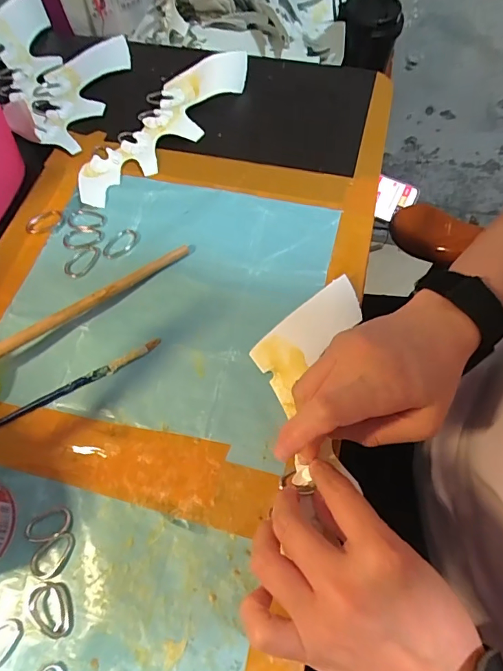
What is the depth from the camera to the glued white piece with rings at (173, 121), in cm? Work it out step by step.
Edge pixels: (88, 205), (242, 52)
True span across the line of sight ≈ 21.6 cm
Span in pixels = √((242 - 88)² + (205 - 52)²) = 217 px
Focal length ≈ 430 px
Distance from the camera = focal length · true span / span in pixels = 430 · 21.6 / 217 = 42.8 cm
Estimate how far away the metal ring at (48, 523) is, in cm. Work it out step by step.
Edge pixels: (24, 536), (72, 515)
True span across the line of sight ≈ 3.3 cm
Span in pixels = √((72 - 24)² + (536 - 515)²) = 52 px
Distance from the camera = focal length · true span / span in pixels = 430 · 3.3 / 52 = 27.3 cm
